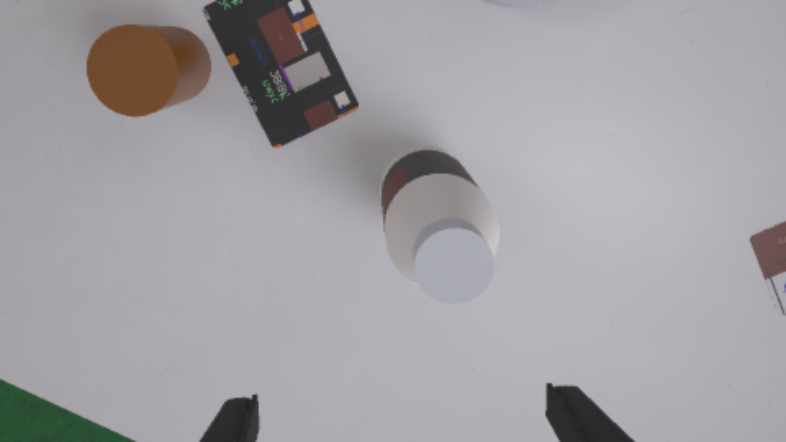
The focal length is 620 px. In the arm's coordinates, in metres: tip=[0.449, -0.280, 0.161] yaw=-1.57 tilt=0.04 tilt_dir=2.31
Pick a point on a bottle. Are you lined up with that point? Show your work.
Bottle: at (439, 225)
Going straight down, the gripper lands at: (385, 232)
Error right in the picture ≈ 0.020 m
Error up in the picture ≈ 0.012 m
Picture right, in the arm's axes = (cos(yaw), sin(yaw)) = (cos(-1.57), sin(-1.57)) = (0.001, -1.000)
Picture up, in the arm's axes = (-sin(yaw), cos(yaw)) = (1.000, 0.001)
Move = error right × picture right + error up × picture up = 0.020 × (0.001, -1.000) + 0.012 × (1.000, 0.001) = (0.012, -0.020) m
Target = tip + move = (0.449, -0.280) + (0.012, -0.020) = (0.461, -0.300) m
Length of the move = √(0.012² + (-0.020)²) = 0.023 m
Lined up (within 0.02 m)? 0.023 ≥ 0.02, so no
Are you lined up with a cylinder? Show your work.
Cylinder: at (146, 67)
Going straight down, the gripper lands at: (385, 232)
Error right in the picture ≈ -0.105 m
Error up in the picture ≈ 0.072 m
Picture right, in the arm's axes = (cos(yaw), sin(yaw)) = (cos(-1.57), sin(-1.57)) = (0.001, -1.000)
Picture up, in the arm's axes = (-sin(yaw), cos(yaw)) = (1.000, 0.001)
Move = error right × picture right + error up × picture up = -0.105 × (0.001, -1.000) + 0.072 × (1.000, 0.001) = (0.072, 0.105) m
Target = tip + move = (0.449, -0.280) + (0.072, 0.105) = (0.521, -0.175) m
Length of the move = √(0.072² + 0.105²) = 0.127 m
Lined up (within 0.02 m)? 0.127 ≥ 0.02, so no
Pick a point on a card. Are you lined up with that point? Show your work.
Card: at (280, 56)
Going straight down, the gripper lands at: (385, 232)
Error right in the picture ≈ -0.052 m
Error up in the picture ≈ 0.074 m
Picture right, in the arm's axes = (cos(yaw), sin(yaw)) = (cos(-1.57), sin(-1.57)) = (0.001, -1.000)
Picture up, in the arm's axes = (-sin(yaw), cos(yaw)) = (1.000, 0.001)
Move = error right × picture right + error up × picture up = -0.052 × (0.001, -1.000) + 0.074 × (1.000, 0.001) = (0.074, 0.052) m
Target = tip + move = (0.449, -0.280) + (0.074, 0.052) = (0.523, -0.228) m
Length of the move = √(0.074² + 0.052²) = 0.090 m
Lined up (within 0.02 m)? 0.090 ≥ 0.02, so no
